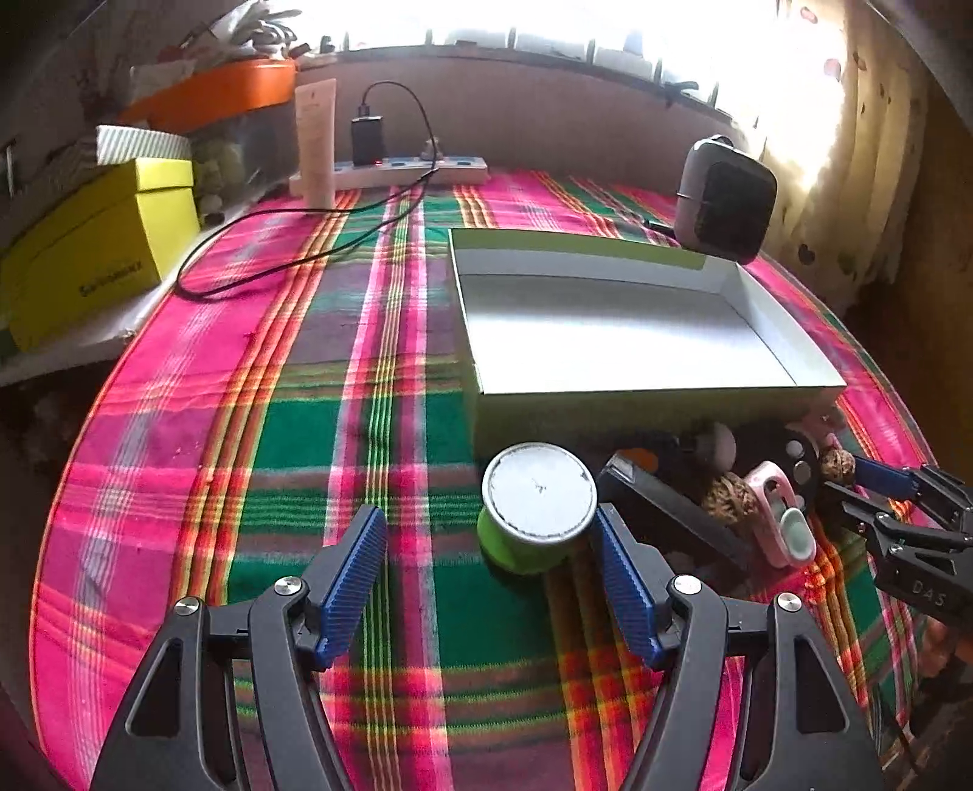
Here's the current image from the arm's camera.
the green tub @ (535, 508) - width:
3 cm.
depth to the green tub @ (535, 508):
10 cm.
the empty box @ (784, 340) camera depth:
21 cm.
